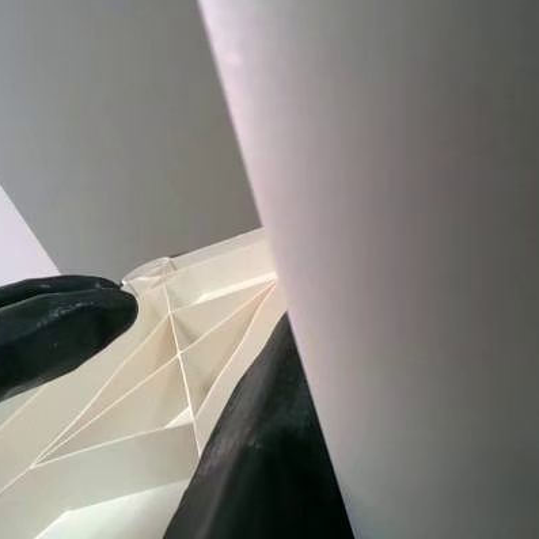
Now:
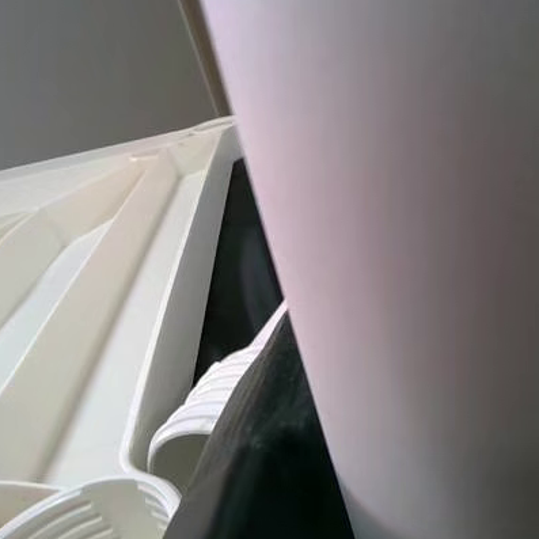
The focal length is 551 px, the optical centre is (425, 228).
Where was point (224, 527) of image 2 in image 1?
on the gripper
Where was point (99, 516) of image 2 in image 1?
out of view
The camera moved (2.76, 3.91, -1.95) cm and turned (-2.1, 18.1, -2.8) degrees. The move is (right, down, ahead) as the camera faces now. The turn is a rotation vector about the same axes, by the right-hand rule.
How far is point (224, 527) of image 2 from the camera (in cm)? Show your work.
In image 1: it moves with the camera, so can't triangulate
Depth ≈ 5.5 cm
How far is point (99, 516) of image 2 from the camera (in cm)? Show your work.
In image 1: out of view, so can't triangulate
Depth ≈ 15.0 cm
